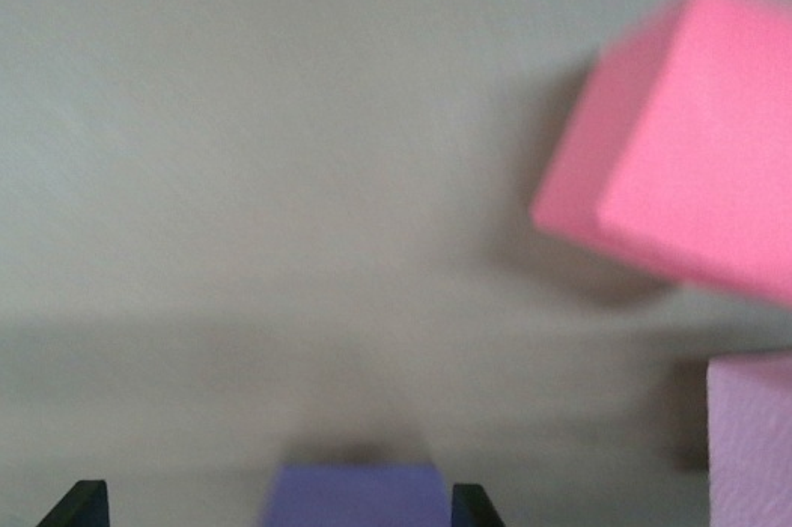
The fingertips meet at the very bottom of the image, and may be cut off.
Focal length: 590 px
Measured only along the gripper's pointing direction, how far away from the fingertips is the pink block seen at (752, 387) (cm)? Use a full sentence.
Only counting the approach direction, the pink block seen at (752, 387) is forward of the fingertip plane by 1.5cm.
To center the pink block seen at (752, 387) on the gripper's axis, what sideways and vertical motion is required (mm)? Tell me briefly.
You'd move 143mm right and 33mm up.
